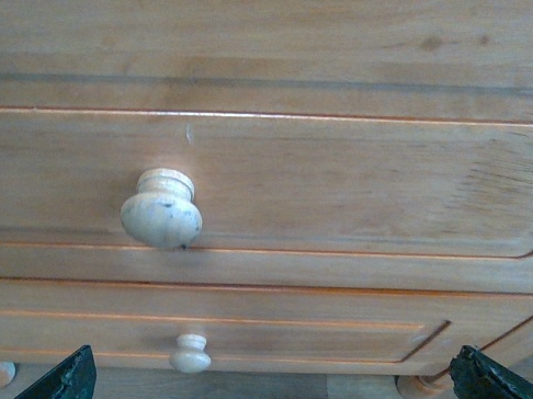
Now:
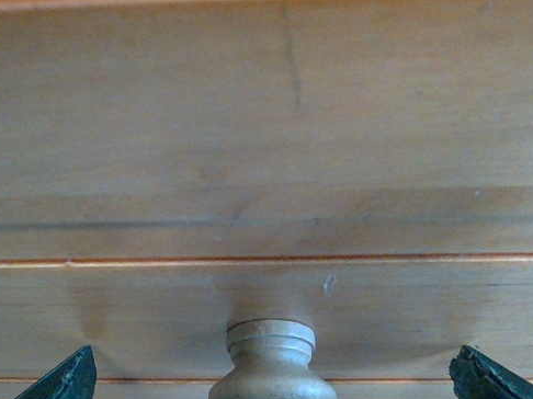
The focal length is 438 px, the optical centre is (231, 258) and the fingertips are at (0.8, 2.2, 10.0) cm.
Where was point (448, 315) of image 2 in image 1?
[270, 168]
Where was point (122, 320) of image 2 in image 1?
[70, 165]
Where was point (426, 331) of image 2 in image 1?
[265, 185]
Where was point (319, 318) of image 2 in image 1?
[193, 168]
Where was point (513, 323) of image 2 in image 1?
[315, 179]
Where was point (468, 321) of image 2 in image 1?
[286, 176]
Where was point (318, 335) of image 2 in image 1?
[196, 186]
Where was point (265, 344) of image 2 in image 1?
[159, 181]
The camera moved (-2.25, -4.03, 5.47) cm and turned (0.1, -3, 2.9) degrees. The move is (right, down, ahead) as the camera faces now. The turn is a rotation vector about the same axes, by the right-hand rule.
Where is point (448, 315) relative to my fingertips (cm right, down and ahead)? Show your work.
Same point in image 1: (270, 168)
Lens distortion: small
Without the rotation = (270, 168) rotated by (-0.1, 3, -2.9) degrees = (289, 166)
Shift in x = 289 − 448 = -159 px
Pixels from centre = 289 − 231 = 58 px
Depth = (focal length × move right − pixels from centre × move ahead) ÷ shift = (438 × (-2.25) − 58 × 5.47) ÷ (-159) = (-985.5 − 317.26) ÷ (-159) = -1302.76 ÷ (-159) = 8.2 cm
Right of the camera = (x − centre x) × depth ÷ focal length = (448 − 231) × 8.2 ÷ 438 = 4.1 cm
Down from the camera = (y − centre y) × depth ÷ focal length = (315 − 258) × 8.2 ÷ 438 = 1.1 cm
Offset = (right, down, depth) − fingertips = (4.1, 1.1, 8.2) − (0.8, 2.2, 10.0) = (3.3, -1.1, -1.8) cm
Between the fingers? no
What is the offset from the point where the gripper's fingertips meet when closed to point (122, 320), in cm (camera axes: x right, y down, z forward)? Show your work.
Same point in image 1: (70, 165)
Lens distortion: small
Without the rotation = (70, 165) rotated by (-0.1, 3, -2.9) degrees = (91, 175)
Shift in y = 175 − 320 = -145 px
Pixels from centre = 175 − 258 = -83 px
Depth = (focal length × move down − pixels from centre × move ahead) ÷ shift = (438 × (-4.03) − (-83) × 5.47) ÷ (-145) = (-1765.14 − (-454.01)) ÷ (-145) = -1311.13 ÷ (-145) = 9.0 cm
Right of the camera = (x − centre x) × depth ÷ focal length = (122 − 231) × 9.0 ÷ 438 = -2.2 cm
Down from the camera = (y − centre y) × depth ÷ focal length = (320 − 258) × 9.0 ÷ 438 = 1.3 cm
Offset = (right, down, depth) − fingertips = (-2.2, 1.3, 9.0) − (0.8, 2.2, 10.0) = (-3.0, -0.9, -1.0) cm
Between the fingers? maybe
